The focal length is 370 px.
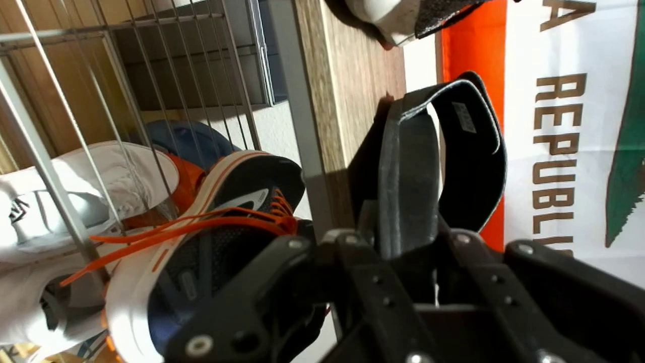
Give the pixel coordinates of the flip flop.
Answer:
(417,166)

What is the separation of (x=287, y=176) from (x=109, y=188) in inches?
8.05

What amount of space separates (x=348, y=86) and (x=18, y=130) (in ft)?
0.713

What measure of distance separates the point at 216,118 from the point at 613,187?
33.34 inches

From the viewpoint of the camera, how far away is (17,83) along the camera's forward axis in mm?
617

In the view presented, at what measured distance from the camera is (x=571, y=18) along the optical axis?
2.160ft

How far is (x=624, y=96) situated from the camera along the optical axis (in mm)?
683

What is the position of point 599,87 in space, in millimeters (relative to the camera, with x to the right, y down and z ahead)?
(509, -176, 688)

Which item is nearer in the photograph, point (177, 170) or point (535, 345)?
point (535, 345)

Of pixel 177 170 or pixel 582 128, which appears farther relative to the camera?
pixel 582 128

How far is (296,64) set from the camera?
0.167 metres

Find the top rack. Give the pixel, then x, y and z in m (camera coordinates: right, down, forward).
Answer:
[347, 91], at (0.011, -0.046, 0.186)

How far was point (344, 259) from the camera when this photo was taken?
11.6 cm

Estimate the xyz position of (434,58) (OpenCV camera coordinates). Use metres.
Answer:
(0.228, -0.260, 0.774)

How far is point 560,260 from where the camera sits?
11.6 centimetres

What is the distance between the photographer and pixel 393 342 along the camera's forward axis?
7.5 centimetres

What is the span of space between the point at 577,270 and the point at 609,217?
2.812 feet

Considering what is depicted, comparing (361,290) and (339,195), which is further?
(339,195)

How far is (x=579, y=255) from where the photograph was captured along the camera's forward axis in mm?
836
